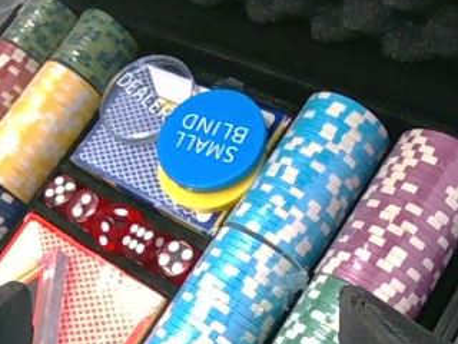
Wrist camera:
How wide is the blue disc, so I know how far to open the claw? about 49 mm
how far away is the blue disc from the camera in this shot about 273 mm
